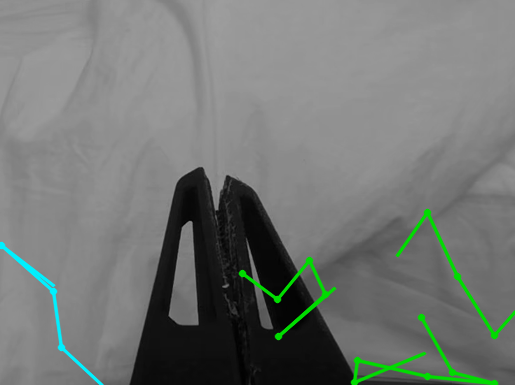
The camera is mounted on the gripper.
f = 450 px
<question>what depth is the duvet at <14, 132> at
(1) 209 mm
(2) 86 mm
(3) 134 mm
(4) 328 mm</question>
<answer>(4)</answer>
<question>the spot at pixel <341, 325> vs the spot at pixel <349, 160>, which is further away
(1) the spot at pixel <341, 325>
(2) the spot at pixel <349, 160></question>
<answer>(1)</answer>
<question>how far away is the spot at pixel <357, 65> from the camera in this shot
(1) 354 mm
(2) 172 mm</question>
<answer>(1)</answer>
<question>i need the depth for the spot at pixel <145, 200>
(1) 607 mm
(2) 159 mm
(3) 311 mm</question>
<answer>(3)</answer>
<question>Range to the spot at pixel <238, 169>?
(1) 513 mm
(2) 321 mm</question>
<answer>(2)</answer>
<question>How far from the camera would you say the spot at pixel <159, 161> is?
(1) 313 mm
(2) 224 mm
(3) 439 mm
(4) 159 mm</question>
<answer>(1)</answer>
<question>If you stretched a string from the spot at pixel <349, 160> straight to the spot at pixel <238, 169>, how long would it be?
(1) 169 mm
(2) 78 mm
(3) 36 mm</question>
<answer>(2)</answer>
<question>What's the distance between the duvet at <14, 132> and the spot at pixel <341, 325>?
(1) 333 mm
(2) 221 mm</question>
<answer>(1)</answer>
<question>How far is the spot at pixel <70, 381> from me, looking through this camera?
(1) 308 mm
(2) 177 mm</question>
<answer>(1)</answer>
